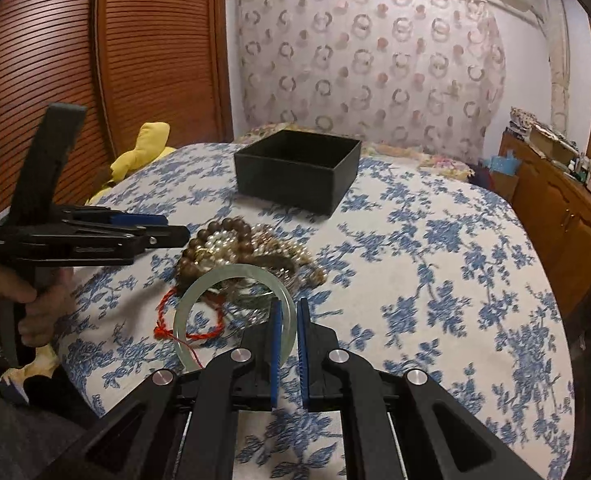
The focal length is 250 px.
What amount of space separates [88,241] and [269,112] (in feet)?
7.71

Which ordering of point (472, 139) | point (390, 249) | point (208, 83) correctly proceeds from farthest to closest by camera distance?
point (472, 139), point (208, 83), point (390, 249)

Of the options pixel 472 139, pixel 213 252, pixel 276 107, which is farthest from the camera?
pixel 276 107

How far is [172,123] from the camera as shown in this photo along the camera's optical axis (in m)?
0.98

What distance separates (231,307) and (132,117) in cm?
98.0

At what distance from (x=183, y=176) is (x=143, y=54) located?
826 millimetres

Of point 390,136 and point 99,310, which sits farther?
point 390,136

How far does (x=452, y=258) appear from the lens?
22.5 cm

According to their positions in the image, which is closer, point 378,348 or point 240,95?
point 378,348

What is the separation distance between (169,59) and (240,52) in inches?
53.55

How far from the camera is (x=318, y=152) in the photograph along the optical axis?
0.37m

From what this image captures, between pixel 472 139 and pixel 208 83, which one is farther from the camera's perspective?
pixel 472 139

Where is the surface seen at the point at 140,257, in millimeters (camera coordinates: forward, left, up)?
(229, 163, -18)

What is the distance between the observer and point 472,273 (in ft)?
0.68

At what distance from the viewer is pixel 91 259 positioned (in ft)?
0.37

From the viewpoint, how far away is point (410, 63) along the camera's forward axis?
57.97 inches

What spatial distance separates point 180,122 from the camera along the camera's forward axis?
1.03 m

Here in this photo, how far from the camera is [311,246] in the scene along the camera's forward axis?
24.2 centimetres

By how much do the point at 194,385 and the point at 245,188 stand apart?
0.27 m

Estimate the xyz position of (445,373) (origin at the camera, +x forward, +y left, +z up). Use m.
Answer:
(0.135, -0.106, -0.093)

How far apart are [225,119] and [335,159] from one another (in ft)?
4.11

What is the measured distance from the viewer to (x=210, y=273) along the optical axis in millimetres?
148

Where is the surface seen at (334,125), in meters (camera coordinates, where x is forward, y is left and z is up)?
(2.030, -0.345, 1.005)
